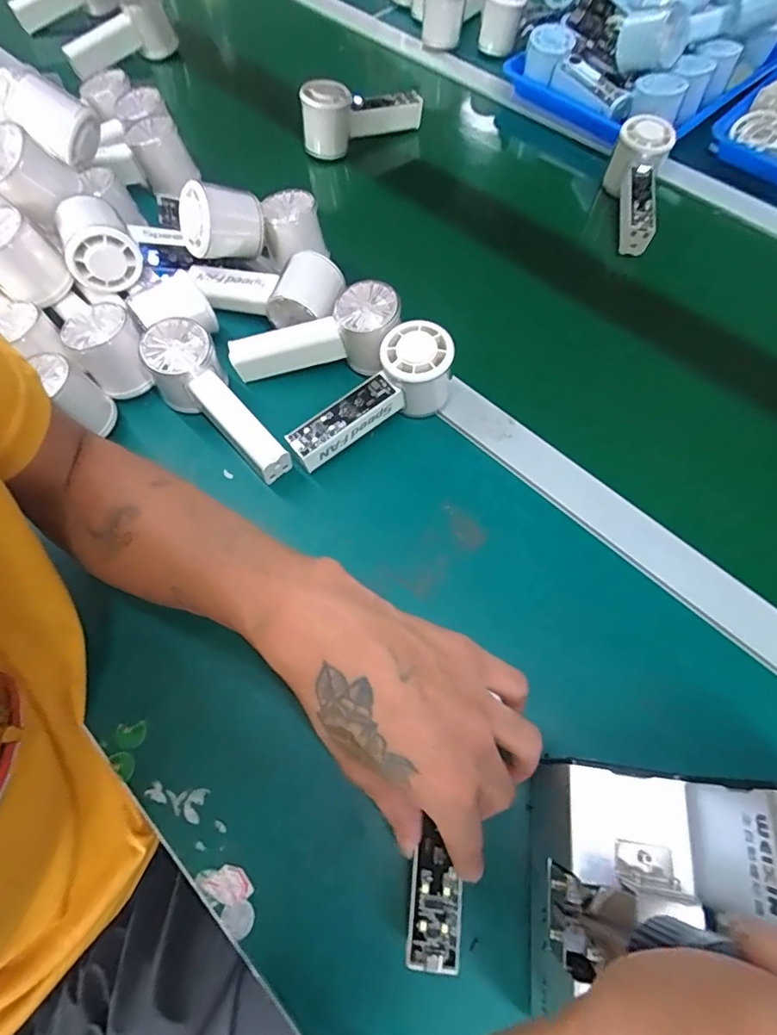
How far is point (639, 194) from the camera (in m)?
0.51
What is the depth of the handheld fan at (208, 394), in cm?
40.0
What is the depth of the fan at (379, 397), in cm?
40.3
